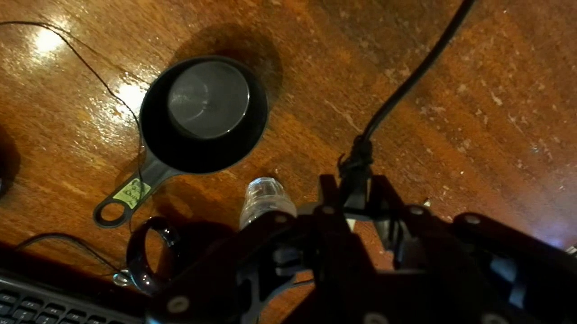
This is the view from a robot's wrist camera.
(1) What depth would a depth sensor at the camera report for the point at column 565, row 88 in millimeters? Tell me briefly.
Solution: That's 319 millimeters.
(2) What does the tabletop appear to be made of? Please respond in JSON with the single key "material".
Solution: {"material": "wood"}
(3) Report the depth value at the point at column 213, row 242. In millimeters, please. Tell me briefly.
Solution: 299 millimeters.
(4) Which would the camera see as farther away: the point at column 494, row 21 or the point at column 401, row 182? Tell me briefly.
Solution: The point at column 401, row 182 is further away.
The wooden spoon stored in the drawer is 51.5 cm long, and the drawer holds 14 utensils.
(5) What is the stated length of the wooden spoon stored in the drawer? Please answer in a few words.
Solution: 51.5 cm
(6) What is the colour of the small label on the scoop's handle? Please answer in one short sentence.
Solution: The label is yellowish-green.
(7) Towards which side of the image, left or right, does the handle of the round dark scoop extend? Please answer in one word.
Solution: Left
